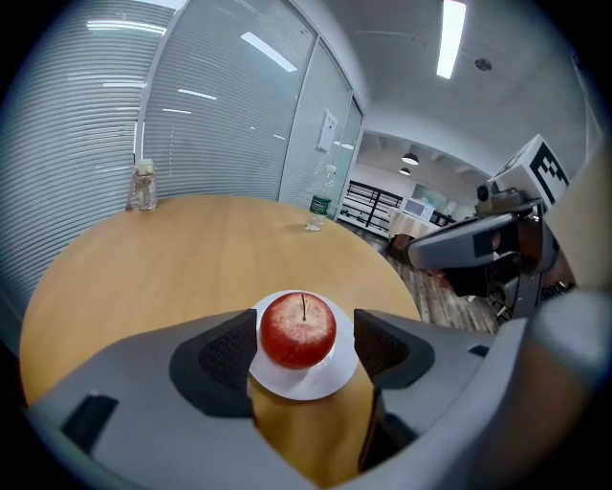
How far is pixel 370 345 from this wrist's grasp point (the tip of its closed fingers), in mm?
52

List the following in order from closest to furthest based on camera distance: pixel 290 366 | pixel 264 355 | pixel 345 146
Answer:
pixel 290 366, pixel 264 355, pixel 345 146

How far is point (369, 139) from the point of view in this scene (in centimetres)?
387.7

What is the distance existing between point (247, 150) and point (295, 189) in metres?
0.704

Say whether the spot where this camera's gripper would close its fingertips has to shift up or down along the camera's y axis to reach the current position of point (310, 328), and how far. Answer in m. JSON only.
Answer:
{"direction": "down", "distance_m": 0.020}

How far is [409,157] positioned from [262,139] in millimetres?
4379

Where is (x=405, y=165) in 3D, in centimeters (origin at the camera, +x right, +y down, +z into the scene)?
(329.9, -260.1, 388.0)

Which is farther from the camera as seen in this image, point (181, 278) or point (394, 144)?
point (394, 144)

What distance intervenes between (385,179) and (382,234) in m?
2.682

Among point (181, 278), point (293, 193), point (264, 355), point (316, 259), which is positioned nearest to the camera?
point (264, 355)

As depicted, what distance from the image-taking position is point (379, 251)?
7.610 ft

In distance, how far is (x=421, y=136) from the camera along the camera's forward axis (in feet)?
6.367

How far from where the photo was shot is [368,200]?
10.505ft

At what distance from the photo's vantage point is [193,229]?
0.331 meters

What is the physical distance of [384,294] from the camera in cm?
27.7

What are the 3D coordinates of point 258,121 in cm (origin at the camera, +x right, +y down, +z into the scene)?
(-32.2, -82.7, 77.4)

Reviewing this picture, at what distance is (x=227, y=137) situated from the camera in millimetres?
671

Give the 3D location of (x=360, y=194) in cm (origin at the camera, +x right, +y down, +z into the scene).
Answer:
(127.7, -116.1, 322.3)

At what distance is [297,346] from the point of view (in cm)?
10.4

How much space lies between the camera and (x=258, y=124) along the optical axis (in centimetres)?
79.0

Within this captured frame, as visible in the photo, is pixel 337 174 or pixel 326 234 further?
pixel 337 174

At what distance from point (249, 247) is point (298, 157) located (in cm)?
130.0

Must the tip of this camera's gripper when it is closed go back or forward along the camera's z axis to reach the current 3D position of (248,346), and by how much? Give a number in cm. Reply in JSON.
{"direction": "back", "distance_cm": 3.7}

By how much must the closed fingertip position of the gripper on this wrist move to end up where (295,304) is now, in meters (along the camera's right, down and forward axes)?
(-0.018, 0.004, 0.017)

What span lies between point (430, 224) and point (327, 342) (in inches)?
94.12

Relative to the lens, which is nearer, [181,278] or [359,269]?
[181,278]

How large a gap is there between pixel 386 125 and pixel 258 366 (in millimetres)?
3617
